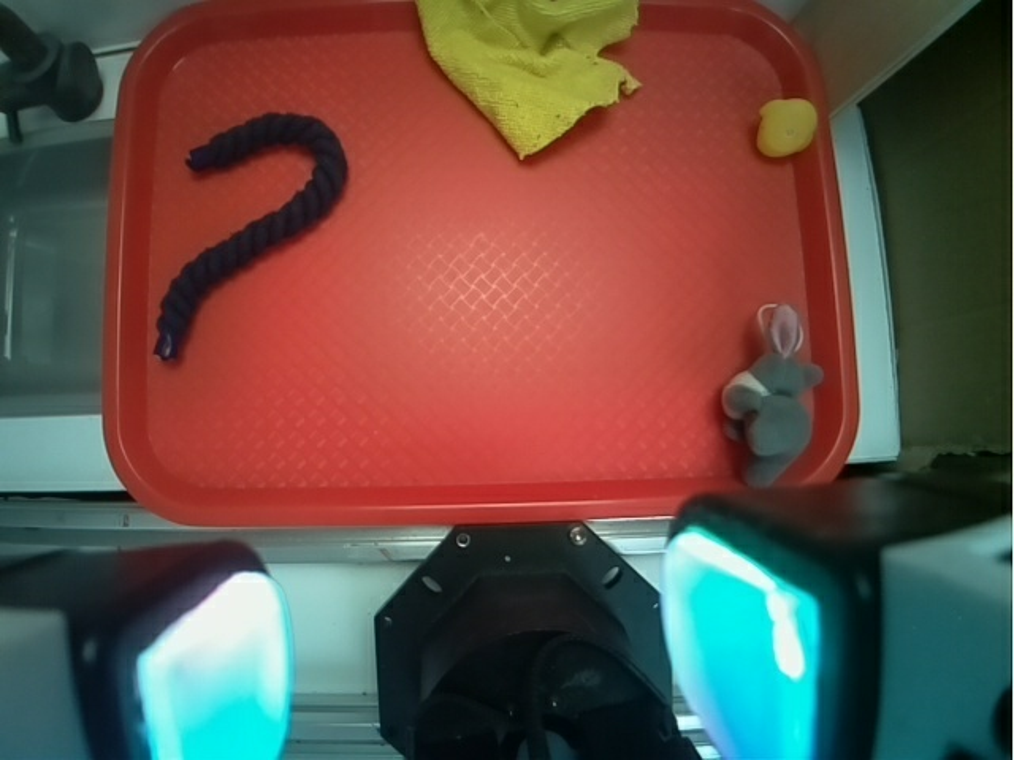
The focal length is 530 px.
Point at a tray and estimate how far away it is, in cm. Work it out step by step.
Pixel: (476, 474)
Endpoints: (108, 263), (846, 263)
Size in the image = 846 - 108 = 738 px
True size: about 41.5 cm
Distance from the camera = focal length * true size / size in the image = 530 * 41.5 / 738 = 29.8 cm
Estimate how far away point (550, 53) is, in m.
0.297
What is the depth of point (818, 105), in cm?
29.0
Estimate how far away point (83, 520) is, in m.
0.294
